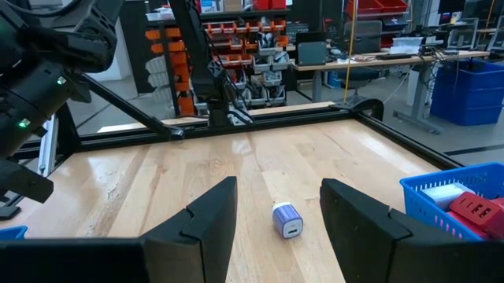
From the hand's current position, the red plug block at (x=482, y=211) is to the right.
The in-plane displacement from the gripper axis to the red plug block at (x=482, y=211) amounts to 223 mm to the right and 101 mm down.
